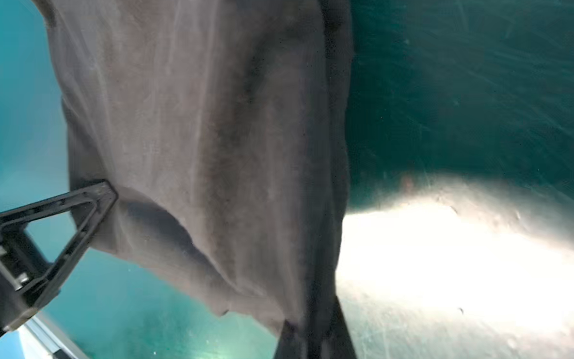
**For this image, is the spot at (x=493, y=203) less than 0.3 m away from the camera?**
Yes.

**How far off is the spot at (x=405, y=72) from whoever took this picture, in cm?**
11.8 cm.

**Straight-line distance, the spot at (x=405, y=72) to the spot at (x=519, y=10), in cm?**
3.8 cm.

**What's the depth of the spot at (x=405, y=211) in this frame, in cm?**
13.4 cm.

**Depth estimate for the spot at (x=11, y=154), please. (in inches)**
16.3 in.

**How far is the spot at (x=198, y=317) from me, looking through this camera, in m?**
0.248 m.

